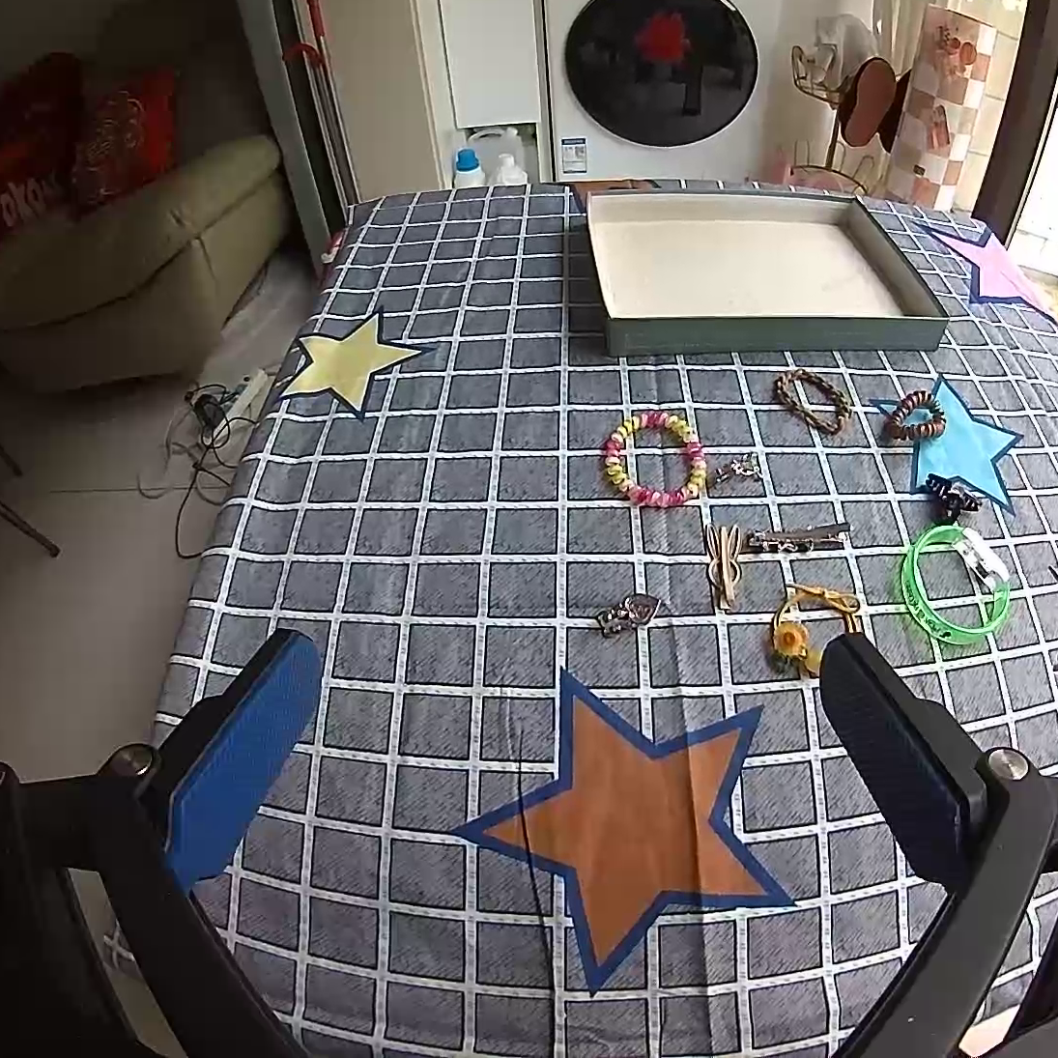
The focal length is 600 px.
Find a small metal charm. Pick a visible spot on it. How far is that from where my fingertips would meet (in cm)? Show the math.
Where the fingertips would meet: pixel (565, 617), depth ≈ 13.1 cm
Small metal charm: pixel (638, 606), depth ≈ 31.4 cm
Forward = object depth − fingertip depth = 31.4 − 13.1 = 18.3 cm
Right of the fingertips ≈ 3.9 cm
Down from the fingertips ≈ 4.3 cm
Distance = √(forward² + right² + down²) = √(18.3² + 3.9² + 4.3²) = 19.2 cm
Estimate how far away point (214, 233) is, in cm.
101.3
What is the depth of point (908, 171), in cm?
104.6
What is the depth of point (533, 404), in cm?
41.5
